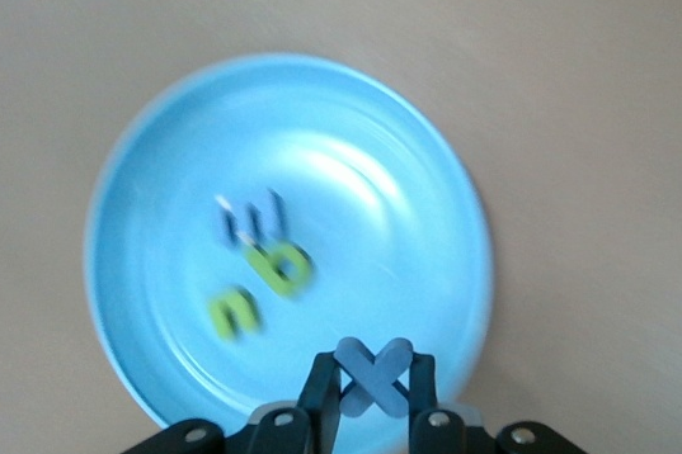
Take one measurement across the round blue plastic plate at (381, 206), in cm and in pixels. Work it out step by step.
Actual span ≈ 19.5 cm
Edge pixels: (85, 268), (481, 208)
Span in pixels = √((481 − 85)² + (268 − 208)²) = 401 px
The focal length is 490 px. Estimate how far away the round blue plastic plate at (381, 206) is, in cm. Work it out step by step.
Depth = focal length × actual span ÷ span in pixels = 490 × 19.5 ÷ 401 = 23.8 cm
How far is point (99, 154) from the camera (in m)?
0.27
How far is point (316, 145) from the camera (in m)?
0.24
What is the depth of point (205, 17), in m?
0.26
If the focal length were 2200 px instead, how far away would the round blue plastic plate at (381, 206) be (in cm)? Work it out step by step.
Depth = focal length × actual span ÷ span in pixels = 2200 × 19.5 ÷ 401 = 107.0 cm
